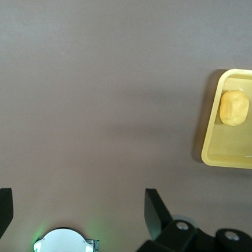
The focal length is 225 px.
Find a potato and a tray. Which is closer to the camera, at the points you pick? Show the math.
Potato: at (235, 108), depth ~ 54.8 cm
Tray: at (208, 151), depth ~ 61.9 cm
Compare the depths: 54.8 < 61.9
Answer: potato
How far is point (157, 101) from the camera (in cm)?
58.5
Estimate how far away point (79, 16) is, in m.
0.533
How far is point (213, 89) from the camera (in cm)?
57.5
